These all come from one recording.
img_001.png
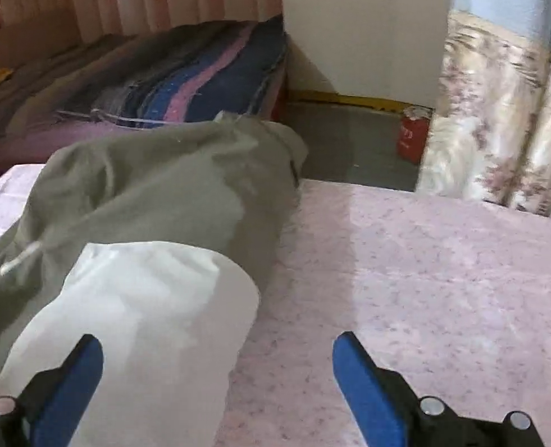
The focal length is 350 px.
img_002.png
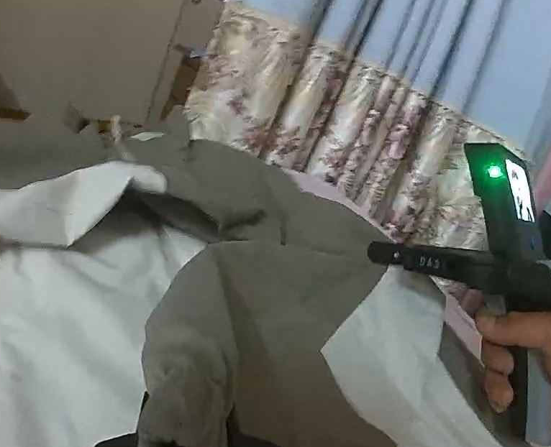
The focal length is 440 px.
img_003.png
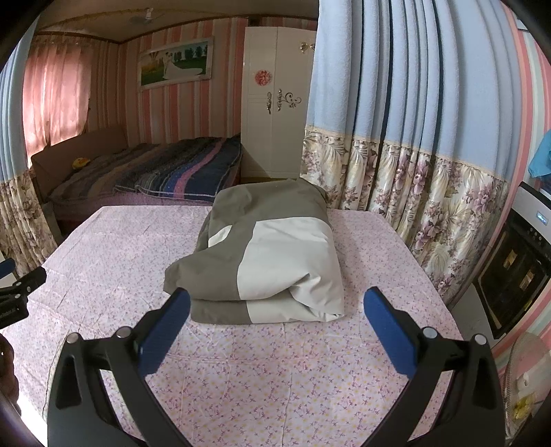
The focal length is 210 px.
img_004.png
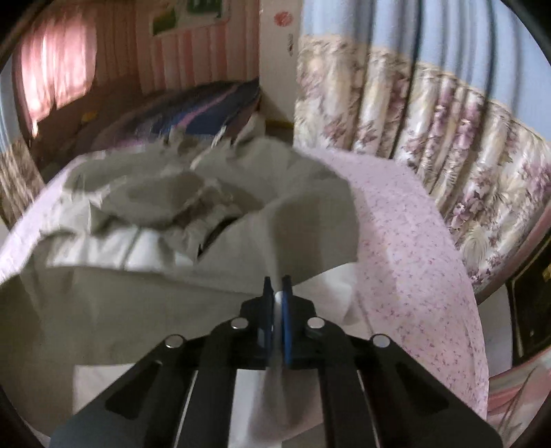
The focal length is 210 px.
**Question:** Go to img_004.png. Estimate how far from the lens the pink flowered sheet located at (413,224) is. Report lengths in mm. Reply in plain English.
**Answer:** Roughly 262 millimetres.

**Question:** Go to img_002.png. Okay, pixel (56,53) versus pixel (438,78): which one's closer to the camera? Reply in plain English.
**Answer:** It's pixel (438,78).

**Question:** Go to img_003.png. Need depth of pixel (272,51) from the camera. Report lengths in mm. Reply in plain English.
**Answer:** Roughly 1938 millimetres from the viewpoint.

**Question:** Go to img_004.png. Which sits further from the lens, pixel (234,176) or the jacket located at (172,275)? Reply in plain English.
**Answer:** I think pixel (234,176).

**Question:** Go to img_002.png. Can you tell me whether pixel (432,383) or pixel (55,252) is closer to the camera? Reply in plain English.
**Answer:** Going with pixel (55,252).

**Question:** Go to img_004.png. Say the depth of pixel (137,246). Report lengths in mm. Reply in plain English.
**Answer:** That's 205 millimetres.

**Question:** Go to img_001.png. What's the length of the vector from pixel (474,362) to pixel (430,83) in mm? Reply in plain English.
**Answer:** Around 2520 millimetres, point to point.

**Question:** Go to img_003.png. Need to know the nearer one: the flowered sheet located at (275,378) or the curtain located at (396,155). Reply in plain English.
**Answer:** The flowered sheet is closer to the camera.

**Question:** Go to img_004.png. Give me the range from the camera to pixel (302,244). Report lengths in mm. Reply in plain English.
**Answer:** It's roughly 163 millimetres from the lens.

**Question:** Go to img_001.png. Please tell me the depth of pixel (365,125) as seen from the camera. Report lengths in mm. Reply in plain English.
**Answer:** Approximately 2241 millimetres.

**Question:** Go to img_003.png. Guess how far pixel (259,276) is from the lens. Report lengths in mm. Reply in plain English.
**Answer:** It's about 270 millimetres away.

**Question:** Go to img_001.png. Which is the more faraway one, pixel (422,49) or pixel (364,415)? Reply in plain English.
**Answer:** Pixel (422,49) is the more distant one.

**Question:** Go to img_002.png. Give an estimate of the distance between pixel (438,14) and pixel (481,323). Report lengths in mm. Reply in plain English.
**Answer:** ~685 millimetres

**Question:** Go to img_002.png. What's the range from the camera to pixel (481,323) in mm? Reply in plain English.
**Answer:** About 300 millimetres.

